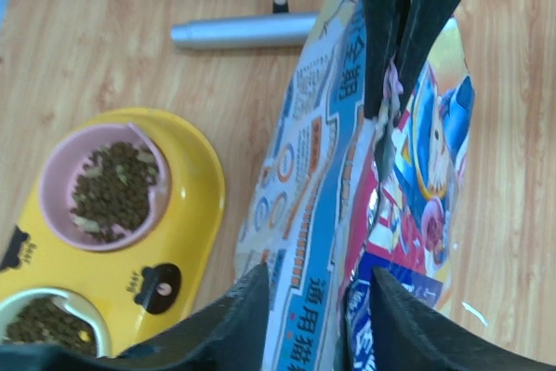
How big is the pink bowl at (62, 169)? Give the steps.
Actual size: about 12.8 cm
Edge pixels: (102, 125), (106, 250)
Size in pixels = sqrt((106 - 102)^2 + (250 - 125)^2) = 125 px
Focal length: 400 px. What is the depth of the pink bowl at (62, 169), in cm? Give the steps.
Distance from the camera = focal length * actual size / size in pixels = 400 * 12.8 / 125 = 41.0 cm
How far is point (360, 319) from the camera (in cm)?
15.7
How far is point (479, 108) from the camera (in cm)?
45.1
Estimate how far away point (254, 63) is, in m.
0.466
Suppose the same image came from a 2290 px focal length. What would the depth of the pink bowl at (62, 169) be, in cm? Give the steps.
Distance from the camera = focal length * actual size / size in pixels = 2290 * 12.8 / 125 = 234.5 cm
